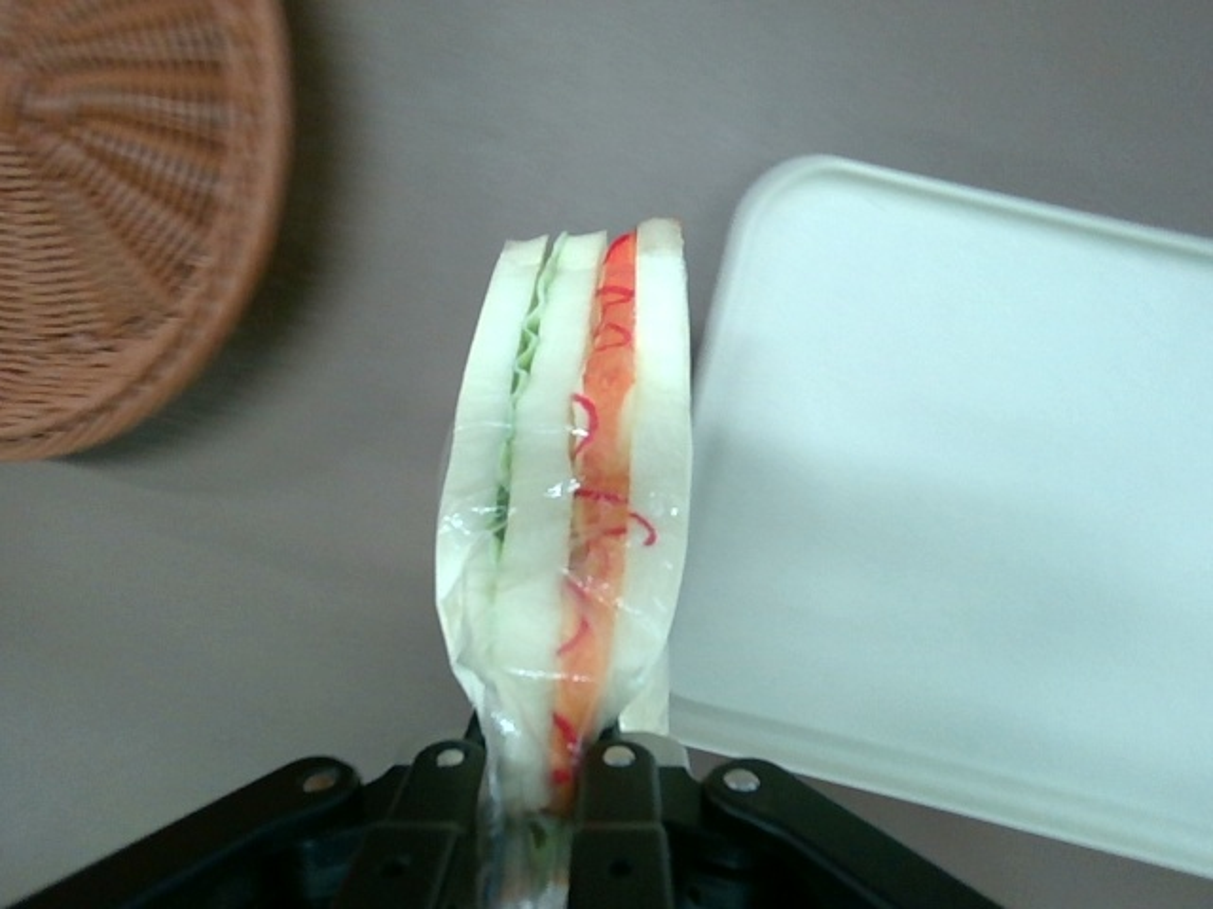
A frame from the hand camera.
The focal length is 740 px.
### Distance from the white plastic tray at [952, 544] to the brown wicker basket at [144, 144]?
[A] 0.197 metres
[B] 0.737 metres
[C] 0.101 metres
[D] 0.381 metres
D

